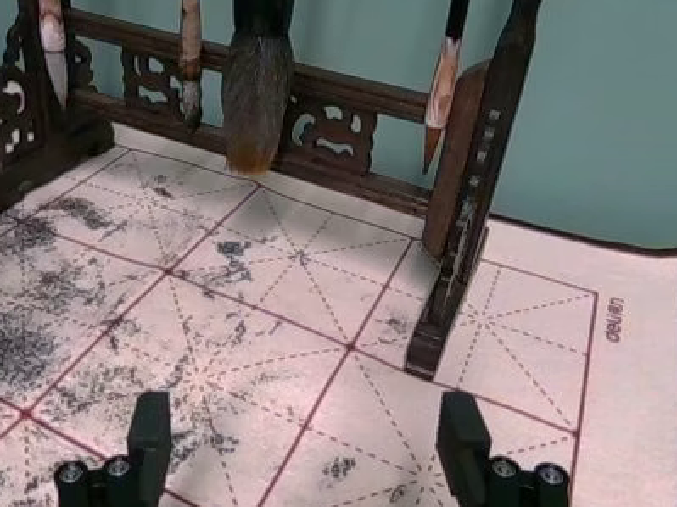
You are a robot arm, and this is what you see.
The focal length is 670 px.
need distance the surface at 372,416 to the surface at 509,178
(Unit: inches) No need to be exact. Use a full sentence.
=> The vector from the surface at 372,416 to the surface at 509,178 has a length of 7 inches.
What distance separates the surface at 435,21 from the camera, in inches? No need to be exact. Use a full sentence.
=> The camera sees the surface at 435,21 at a depth of 15 inches.
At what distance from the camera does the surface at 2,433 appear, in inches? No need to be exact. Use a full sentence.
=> In this image, the depth of the surface at 2,433 is roughly 10 inches.
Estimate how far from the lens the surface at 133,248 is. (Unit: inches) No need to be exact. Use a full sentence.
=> Along the camera's viewing axis, the surface at 133,248 is 14 inches out.
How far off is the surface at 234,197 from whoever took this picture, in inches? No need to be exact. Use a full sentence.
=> From where the picture was taken, the surface at 234,197 is about 16 inches away.
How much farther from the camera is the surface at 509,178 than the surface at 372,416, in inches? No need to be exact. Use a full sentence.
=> The depth of the surface at 509,178 exceeds that of the surface at 372,416 by 5 inches.
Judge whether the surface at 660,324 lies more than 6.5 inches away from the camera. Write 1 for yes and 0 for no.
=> 1
